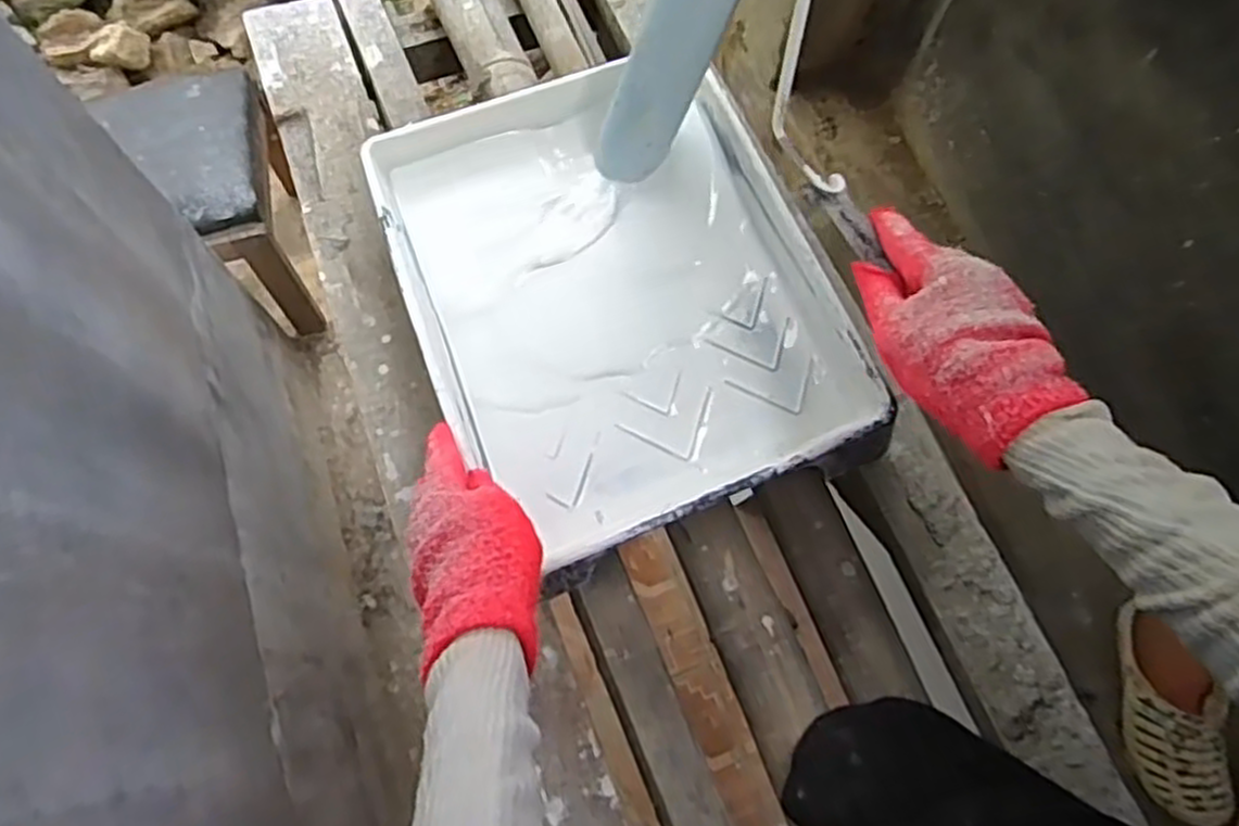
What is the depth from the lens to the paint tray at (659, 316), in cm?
61.9
